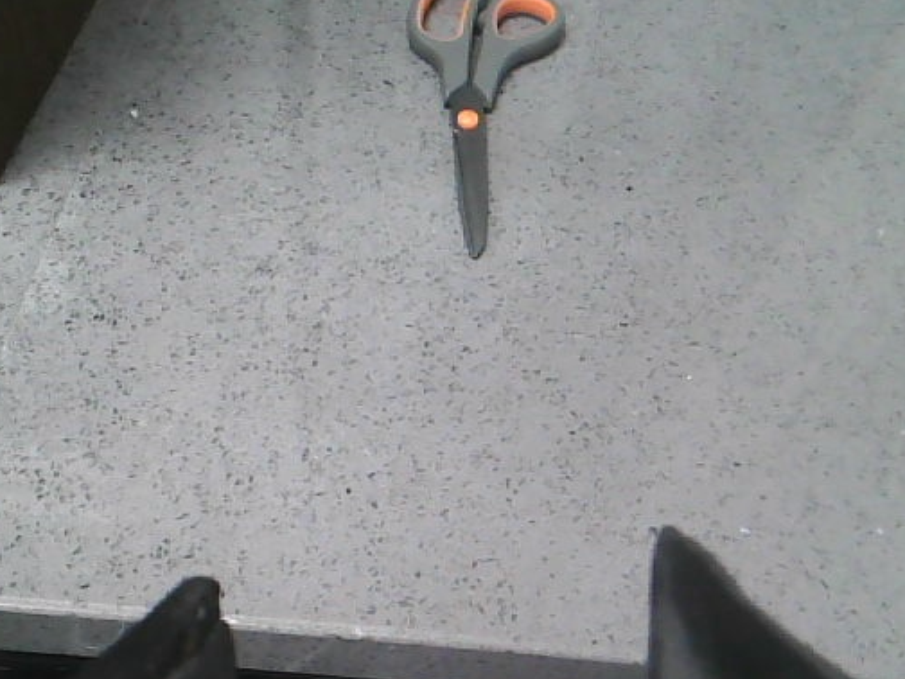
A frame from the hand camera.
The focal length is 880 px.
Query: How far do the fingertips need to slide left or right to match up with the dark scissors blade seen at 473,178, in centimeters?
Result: right: 1.4 cm
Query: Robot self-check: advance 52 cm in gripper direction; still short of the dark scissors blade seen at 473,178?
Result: nope
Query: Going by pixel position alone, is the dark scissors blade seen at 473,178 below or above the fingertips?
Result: above
